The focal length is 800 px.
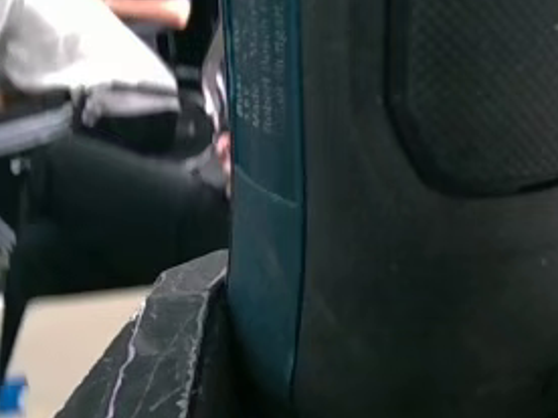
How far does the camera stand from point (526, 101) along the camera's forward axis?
0.06 metres

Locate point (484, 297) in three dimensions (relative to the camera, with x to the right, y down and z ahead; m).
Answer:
(0.017, 0.007, 0.064)

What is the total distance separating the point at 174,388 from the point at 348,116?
2.6 centimetres

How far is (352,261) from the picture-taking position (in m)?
0.06

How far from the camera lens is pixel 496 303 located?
0.07 meters

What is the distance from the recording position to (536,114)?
60 mm

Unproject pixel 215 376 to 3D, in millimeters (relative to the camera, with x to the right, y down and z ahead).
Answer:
(-5, 15, 72)

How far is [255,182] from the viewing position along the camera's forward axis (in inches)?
2.72

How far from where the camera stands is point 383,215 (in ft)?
0.20

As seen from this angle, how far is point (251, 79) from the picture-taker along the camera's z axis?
0.217 ft

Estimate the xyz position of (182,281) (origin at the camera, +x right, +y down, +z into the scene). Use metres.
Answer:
(-0.010, 0.007, 0.085)

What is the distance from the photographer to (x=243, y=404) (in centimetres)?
8.0

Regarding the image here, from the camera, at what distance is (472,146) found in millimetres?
60
